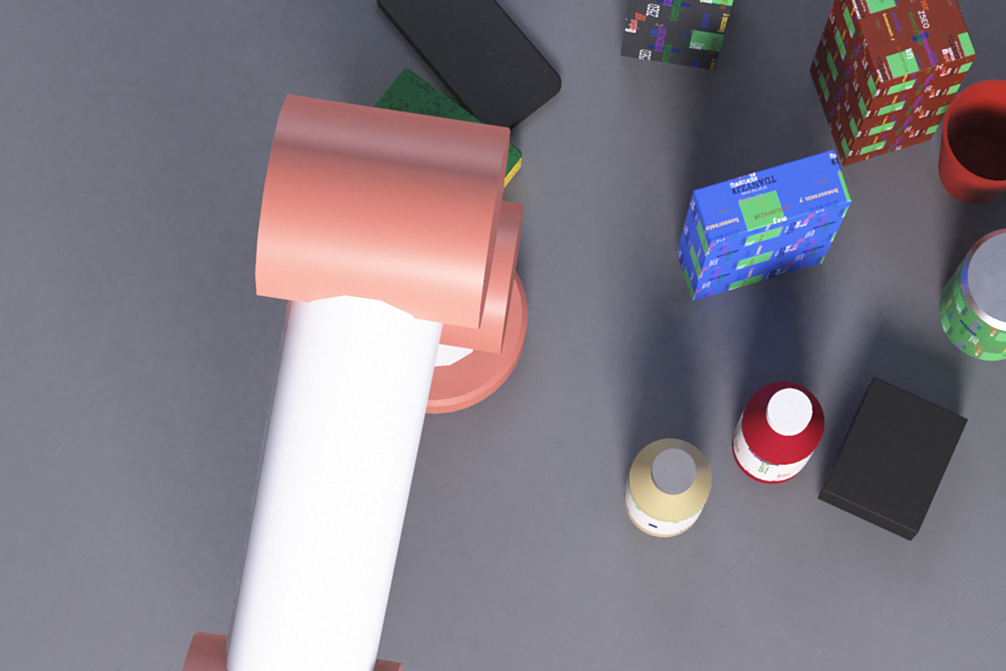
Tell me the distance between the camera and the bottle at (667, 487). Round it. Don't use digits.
Two hundred five centimetres.

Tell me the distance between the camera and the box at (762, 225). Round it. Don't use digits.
Two hundred three centimetres.

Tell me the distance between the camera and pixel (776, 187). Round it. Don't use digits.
Two hundred three centimetres.

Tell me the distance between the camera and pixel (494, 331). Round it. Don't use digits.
One hundred ninety-nine centimetres.

